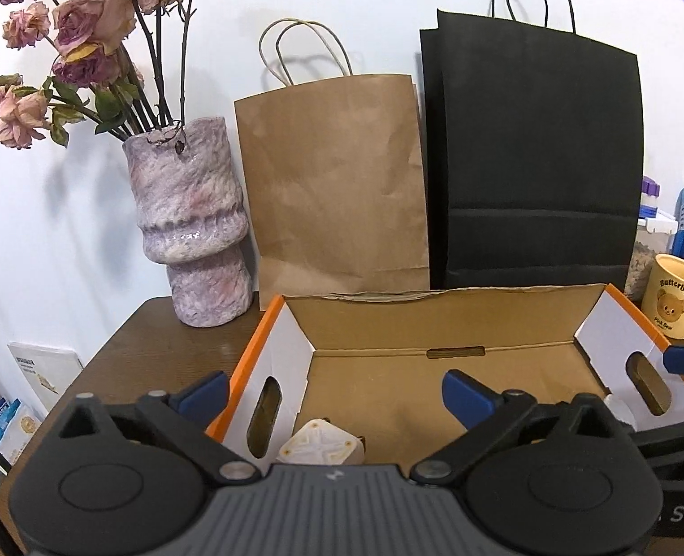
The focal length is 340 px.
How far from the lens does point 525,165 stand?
11.21 inches

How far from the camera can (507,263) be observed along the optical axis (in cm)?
32.9

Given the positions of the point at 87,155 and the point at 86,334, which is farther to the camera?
the point at 86,334

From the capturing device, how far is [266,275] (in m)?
0.42

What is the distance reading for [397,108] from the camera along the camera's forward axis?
32.4cm

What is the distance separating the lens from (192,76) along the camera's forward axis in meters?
0.36

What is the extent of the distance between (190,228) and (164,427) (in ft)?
0.98

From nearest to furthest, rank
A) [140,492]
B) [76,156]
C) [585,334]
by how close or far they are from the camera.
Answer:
[140,492] < [585,334] < [76,156]

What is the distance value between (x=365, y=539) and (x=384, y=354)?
283 mm

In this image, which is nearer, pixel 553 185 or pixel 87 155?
pixel 553 185

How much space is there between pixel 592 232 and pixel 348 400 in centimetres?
32.5

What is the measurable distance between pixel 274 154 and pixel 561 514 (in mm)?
390

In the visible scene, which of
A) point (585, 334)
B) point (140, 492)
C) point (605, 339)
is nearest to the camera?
point (140, 492)

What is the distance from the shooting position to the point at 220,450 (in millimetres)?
64

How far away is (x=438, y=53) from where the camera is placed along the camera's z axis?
0.912 ft

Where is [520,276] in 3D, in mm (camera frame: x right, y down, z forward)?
(197, -3, 332)

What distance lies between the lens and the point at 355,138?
0.34 m

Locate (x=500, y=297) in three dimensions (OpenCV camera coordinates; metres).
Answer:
(0.146, 0.017, 0.284)

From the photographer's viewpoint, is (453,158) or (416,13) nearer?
(453,158)

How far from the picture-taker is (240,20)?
326 mm

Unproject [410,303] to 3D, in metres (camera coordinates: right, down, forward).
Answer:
(0.061, 0.022, 0.296)

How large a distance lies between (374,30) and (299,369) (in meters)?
0.40

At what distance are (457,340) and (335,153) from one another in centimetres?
23.1
